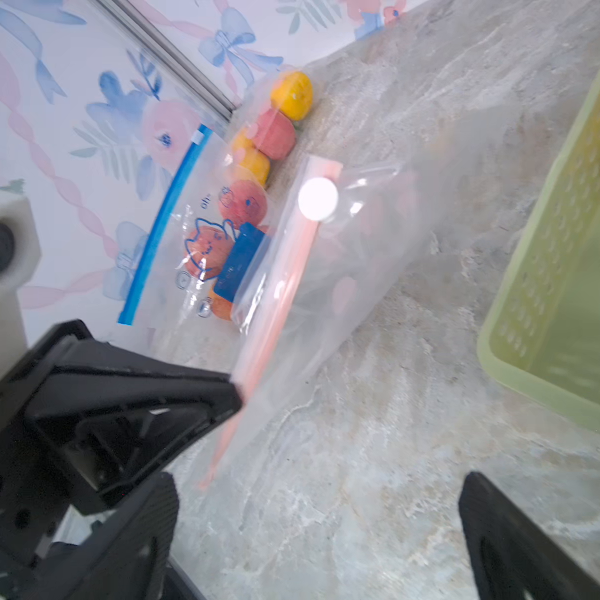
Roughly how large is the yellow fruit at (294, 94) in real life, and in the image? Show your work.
Actual size ≈ 6.1 cm
Edges: (282, 112), (307, 77)
Size in pixels = sqrt((307 - 282)^2 + (112 - 77)^2) = 43 px
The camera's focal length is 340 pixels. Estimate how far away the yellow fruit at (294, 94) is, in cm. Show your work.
Depth = focal length * actual size / size in pixels = 340 * 6.1 / 43 = 48.2 cm
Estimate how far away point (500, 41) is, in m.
0.36
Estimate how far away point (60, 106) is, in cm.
56.9
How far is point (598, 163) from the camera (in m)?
0.23
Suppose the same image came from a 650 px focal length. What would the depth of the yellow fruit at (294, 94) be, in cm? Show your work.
Depth = focal length * actual size / size in pixels = 650 * 6.1 / 43 = 92.2 cm
